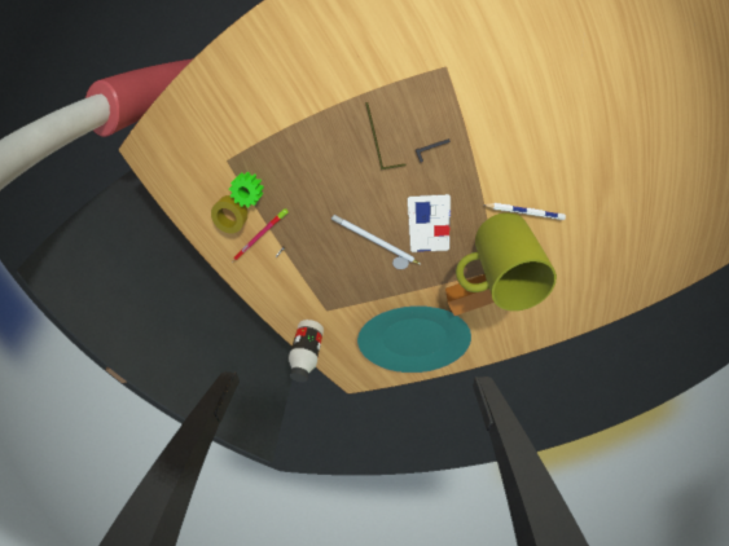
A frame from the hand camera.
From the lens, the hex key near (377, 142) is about 32 centimeters away.
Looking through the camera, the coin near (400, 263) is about 43 centimeters away.
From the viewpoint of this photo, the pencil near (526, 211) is 34 centimeters away.
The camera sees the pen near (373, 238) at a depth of 40 centimeters.
